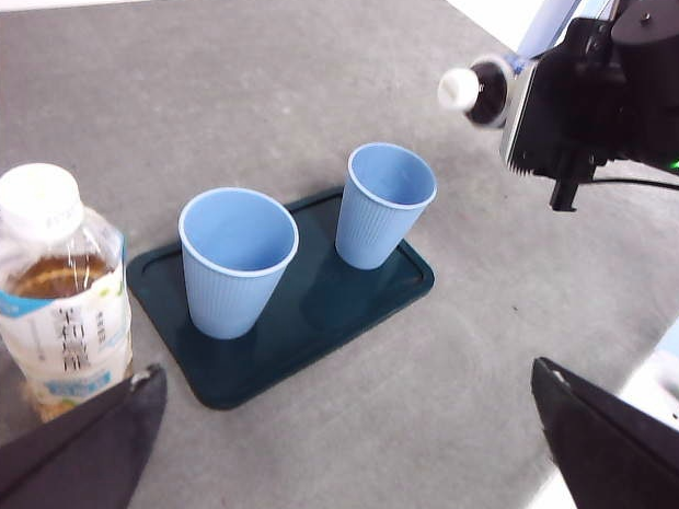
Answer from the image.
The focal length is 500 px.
Seen from the camera, pixel column 670, row 112 lies at a depth of 11 inches.
Seen from the camera, the tray at column 321, row 344 lies at a depth of 17 inches.
Seen from the camera, pixel column 633, row 494 lies at a depth of 3 inches.
